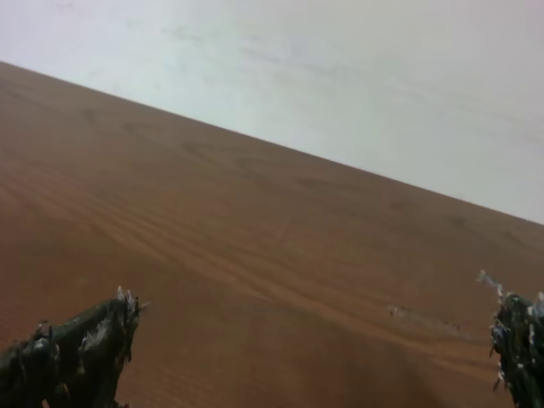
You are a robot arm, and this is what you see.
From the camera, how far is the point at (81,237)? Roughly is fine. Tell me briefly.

About 38 centimeters from the camera.

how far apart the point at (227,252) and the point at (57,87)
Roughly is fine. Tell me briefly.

56 centimeters or so.

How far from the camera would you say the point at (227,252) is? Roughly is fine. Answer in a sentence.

The camera is 39 centimeters from the point at (227,252).

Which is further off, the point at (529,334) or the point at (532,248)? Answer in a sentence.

The farther one is the point at (532,248).

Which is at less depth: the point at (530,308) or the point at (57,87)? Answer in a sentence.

It looks like the point at (530,308) is nearer.

